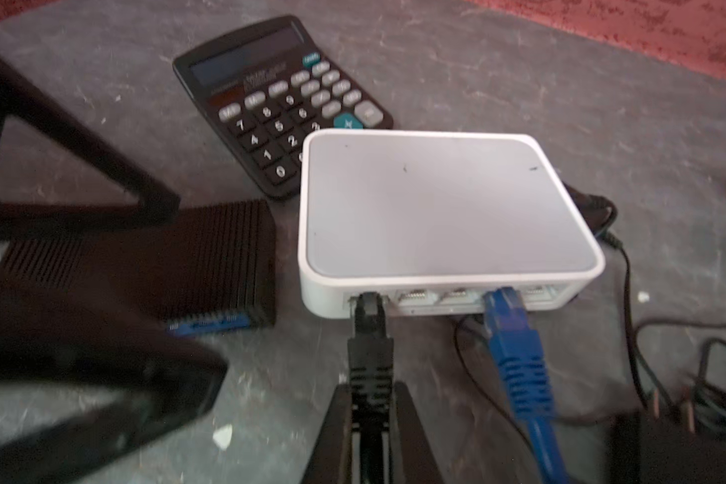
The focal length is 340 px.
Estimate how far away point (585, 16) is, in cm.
38.8
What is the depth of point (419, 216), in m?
0.118
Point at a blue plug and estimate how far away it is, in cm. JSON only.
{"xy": [513, 351], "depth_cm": 9.8}
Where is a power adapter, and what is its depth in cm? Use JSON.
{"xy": [668, 460], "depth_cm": 13.5}
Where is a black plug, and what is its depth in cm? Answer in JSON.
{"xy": [368, 335], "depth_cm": 9.7}
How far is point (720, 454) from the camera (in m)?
0.137
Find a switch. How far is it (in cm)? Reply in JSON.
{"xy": [445, 211], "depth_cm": 12.1}
